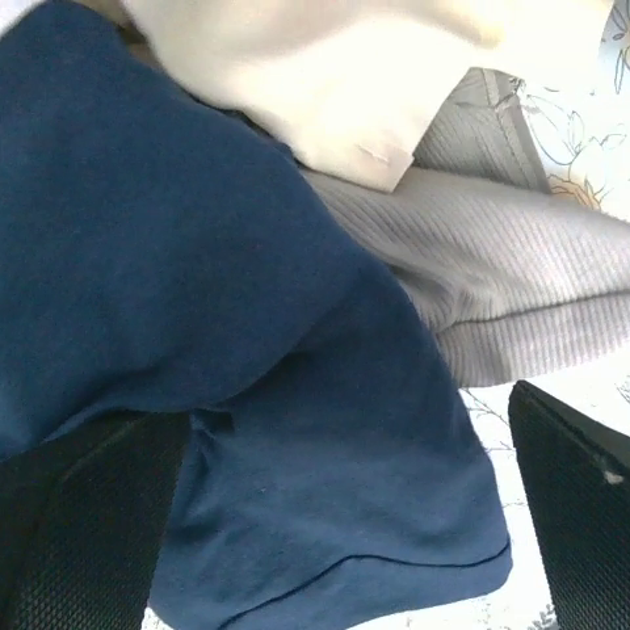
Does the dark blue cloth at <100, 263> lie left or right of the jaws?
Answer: Left.
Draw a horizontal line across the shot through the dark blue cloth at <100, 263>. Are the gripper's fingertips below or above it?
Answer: Below.
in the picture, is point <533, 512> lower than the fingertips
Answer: Yes.
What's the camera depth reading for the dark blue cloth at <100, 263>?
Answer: 10.7 centimetres.
